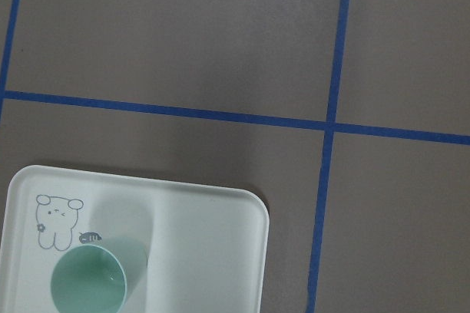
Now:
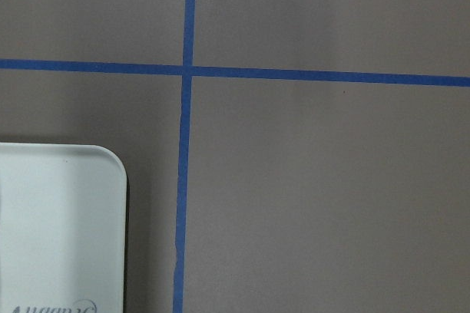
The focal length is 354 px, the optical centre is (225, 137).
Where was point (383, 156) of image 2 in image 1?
out of view
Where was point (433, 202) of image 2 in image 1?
out of view
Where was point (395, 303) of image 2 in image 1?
out of view
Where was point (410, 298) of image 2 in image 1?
out of view
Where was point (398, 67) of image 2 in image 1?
out of view
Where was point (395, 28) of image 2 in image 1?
out of view
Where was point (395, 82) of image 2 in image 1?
out of view
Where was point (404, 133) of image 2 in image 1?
out of view
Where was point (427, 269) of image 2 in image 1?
out of view
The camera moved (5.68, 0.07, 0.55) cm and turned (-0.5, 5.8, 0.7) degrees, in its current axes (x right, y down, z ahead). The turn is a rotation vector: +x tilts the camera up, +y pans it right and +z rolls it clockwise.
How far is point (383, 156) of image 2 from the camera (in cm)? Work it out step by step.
In image 1: out of view, so can't triangulate
Depth by eye: about 37.5 cm
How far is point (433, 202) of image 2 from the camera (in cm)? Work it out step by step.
In image 1: out of view, so can't triangulate
Depth by eye: about 37.7 cm
